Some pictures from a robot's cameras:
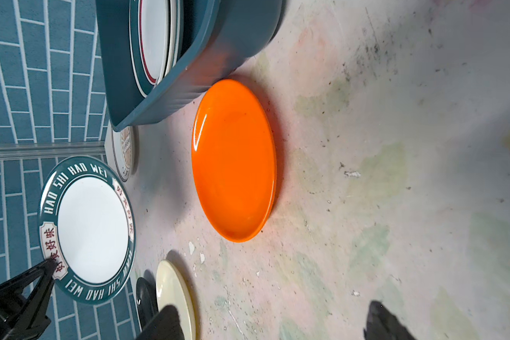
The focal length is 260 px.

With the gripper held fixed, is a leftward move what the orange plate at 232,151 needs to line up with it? No.
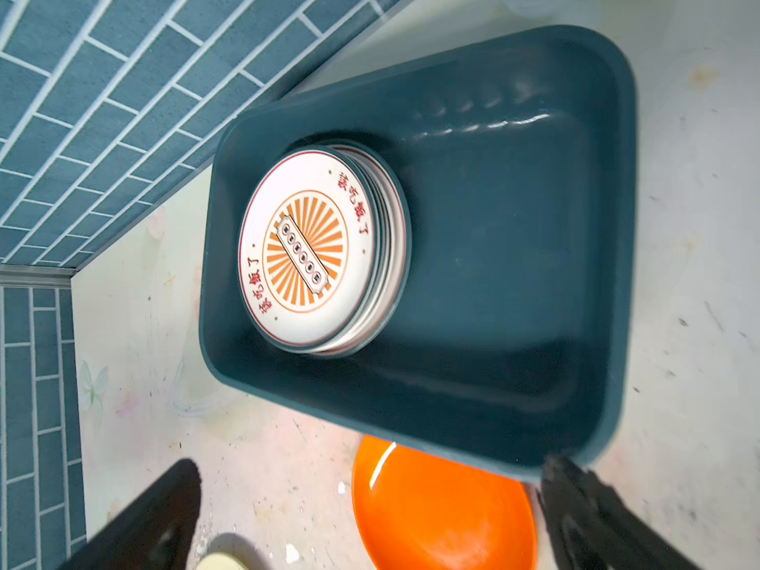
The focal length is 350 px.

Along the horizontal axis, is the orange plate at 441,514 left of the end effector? No.
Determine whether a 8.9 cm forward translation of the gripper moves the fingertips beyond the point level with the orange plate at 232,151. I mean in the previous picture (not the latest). No.
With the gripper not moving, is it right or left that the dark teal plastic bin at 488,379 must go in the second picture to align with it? Left.
